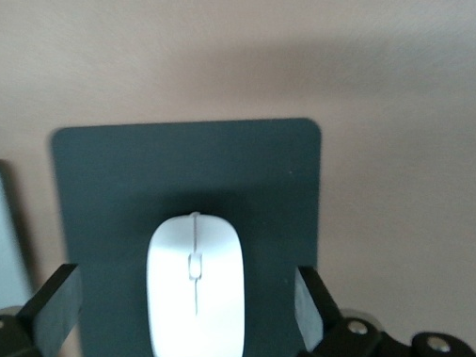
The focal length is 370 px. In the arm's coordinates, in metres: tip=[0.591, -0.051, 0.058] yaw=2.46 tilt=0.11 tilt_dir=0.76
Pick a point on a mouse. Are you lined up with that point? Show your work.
Mouse: pixel (195, 286)
Where the gripper would land: (193, 240)
Gap right in the image: about 0.000 m
Gap up in the image: about -0.030 m
Image right, in the arm's axes = (cos(yaw), sin(yaw)) = (cos(2.46), sin(2.46)) = (-0.777, 0.630)
Image up, in the arm's axes = (-sin(yaw), cos(yaw)) = (-0.630, -0.777)
Move = gap right * image right + gap up * image up = 0.000 * (-0.777, 0.630) + (-0.030) * (-0.630, -0.777) = (0.019, 0.023) m
Goal = tip + move = (0.591, -0.051) + (0.019, 0.023) = (0.610, -0.028) m
Length of the move = sqrt(0.019^2 + 0.023^2) = 0.030 m
Lined up (within 0.02 m)? 0.030 >= 0.02, so no
